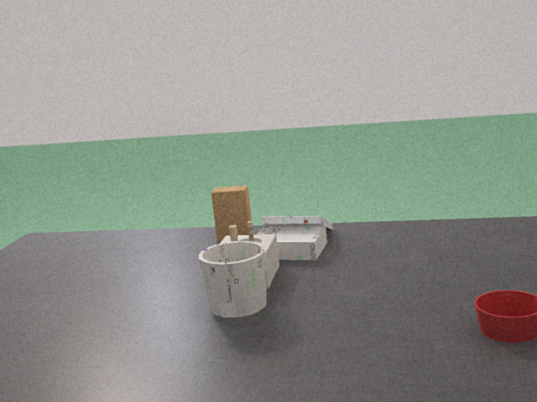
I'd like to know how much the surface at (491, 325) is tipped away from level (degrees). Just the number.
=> 80
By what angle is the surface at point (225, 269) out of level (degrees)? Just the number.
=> 87
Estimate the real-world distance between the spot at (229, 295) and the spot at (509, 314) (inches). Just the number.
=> 10
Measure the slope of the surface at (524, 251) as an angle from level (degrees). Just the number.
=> 0
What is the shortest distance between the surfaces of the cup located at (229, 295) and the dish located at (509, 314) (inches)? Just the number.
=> 8
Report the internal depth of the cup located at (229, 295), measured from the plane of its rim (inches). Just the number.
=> 2
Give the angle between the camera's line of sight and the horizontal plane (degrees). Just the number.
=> 15
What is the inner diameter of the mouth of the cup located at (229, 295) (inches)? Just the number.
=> 2
